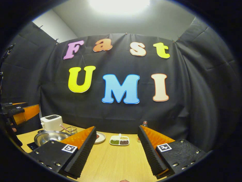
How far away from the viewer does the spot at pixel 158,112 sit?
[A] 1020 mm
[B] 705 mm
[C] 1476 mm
[B] 705 mm
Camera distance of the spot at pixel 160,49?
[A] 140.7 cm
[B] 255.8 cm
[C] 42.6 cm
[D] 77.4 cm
[D] 77.4 cm
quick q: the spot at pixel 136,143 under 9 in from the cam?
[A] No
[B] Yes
[A] No
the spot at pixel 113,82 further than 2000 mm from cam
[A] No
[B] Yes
[A] No
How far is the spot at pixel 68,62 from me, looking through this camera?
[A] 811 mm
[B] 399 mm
[A] 811 mm
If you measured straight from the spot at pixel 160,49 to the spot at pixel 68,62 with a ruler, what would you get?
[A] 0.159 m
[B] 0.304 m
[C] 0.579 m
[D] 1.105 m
[D] 1.105 m
